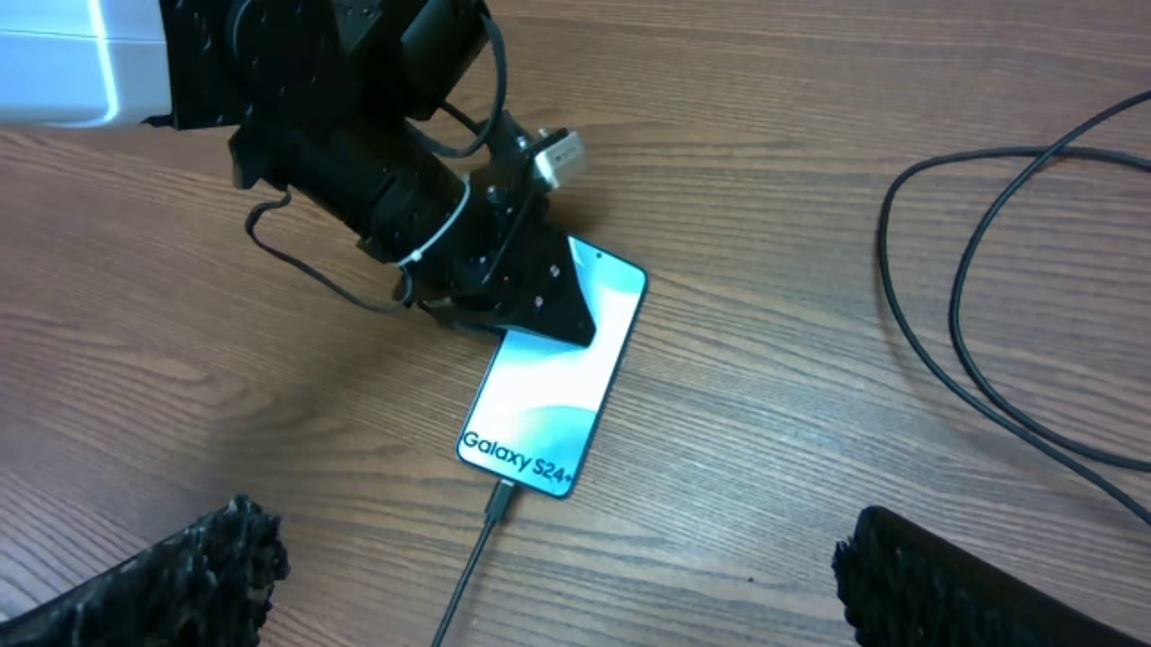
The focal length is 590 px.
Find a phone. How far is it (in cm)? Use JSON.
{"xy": [533, 419], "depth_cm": 36.7}
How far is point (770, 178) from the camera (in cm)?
40.4
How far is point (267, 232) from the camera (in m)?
0.487
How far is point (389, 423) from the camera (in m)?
0.401
